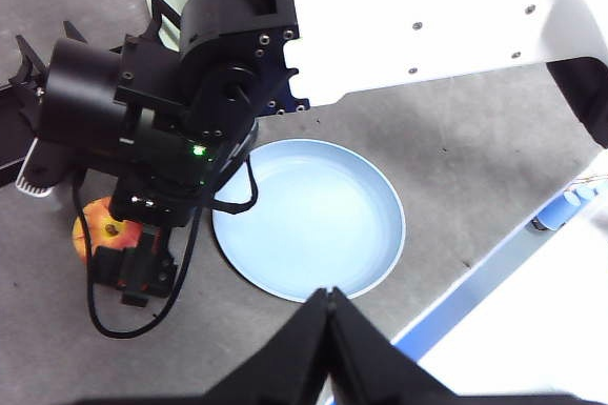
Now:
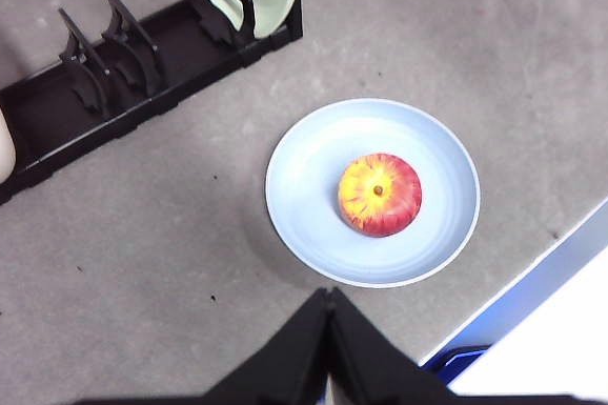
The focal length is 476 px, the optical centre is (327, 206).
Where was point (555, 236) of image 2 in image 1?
[468, 265]
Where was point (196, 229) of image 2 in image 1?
hidden
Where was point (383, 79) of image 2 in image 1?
[321, 126]
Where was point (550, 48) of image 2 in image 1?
[460, 111]
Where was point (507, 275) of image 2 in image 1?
[428, 297]
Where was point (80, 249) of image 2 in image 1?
[17, 266]
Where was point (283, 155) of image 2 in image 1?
[230, 184]
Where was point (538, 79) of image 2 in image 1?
[451, 135]
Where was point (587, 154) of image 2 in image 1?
[491, 198]
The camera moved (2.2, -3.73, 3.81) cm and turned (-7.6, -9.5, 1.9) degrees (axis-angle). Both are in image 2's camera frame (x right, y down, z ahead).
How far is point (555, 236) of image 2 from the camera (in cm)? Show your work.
In image 1: (468, 265)
Lens distortion: small
Without the rotation = (468, 265) rotated by (7.6, 9.5, -1.9) degrees = (559, 197)
Shift in y = 197 - 236 = -39 px
Pixels from centre = 197 - 206 = -9 px
Depth = (focal length * move down - pixels from centre * move ahead) / shift = (476 * (-3.73) - (-9) * 3.81) / (-39) = (-1775.48 - (-34.29)) / (-39) = -1741.19 / (-39) = 44.6 cm
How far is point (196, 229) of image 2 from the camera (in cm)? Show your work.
In image 1: hidden, so can't triangulate
Depth by eye ≈ 44.6 cm
